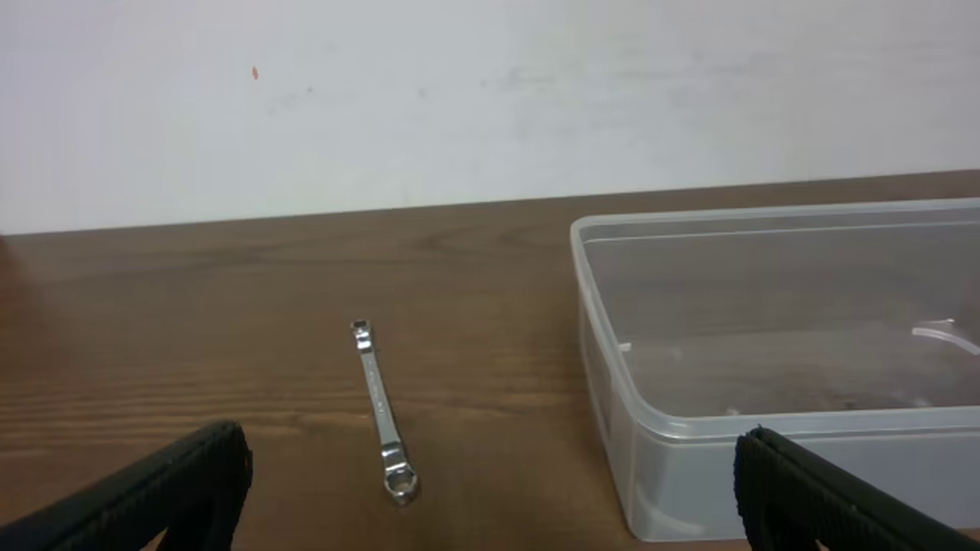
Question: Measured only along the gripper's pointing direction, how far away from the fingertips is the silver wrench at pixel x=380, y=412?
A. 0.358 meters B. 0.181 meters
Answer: B. 0.181 meters

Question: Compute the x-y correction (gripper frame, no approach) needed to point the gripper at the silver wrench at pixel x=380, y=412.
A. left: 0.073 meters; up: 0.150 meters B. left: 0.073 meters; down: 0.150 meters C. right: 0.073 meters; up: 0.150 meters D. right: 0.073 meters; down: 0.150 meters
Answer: B. left: 0.073 meters; down: 0.150 meters

